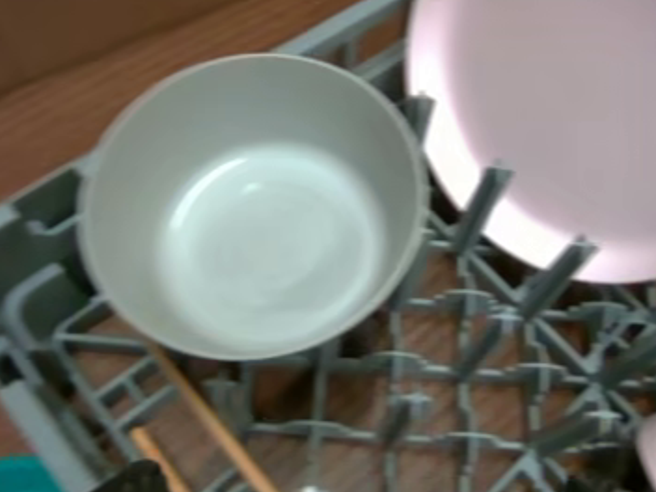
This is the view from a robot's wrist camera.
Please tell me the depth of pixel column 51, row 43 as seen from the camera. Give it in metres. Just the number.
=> 0.40
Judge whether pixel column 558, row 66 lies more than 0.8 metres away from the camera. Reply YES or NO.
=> NO.
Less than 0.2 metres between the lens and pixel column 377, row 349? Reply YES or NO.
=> NO.
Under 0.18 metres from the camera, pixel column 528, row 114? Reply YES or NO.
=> NO.
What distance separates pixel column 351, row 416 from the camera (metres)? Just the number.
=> 0.31
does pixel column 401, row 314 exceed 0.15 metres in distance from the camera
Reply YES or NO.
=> YES.
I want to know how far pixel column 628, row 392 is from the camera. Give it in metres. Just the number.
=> 0.32
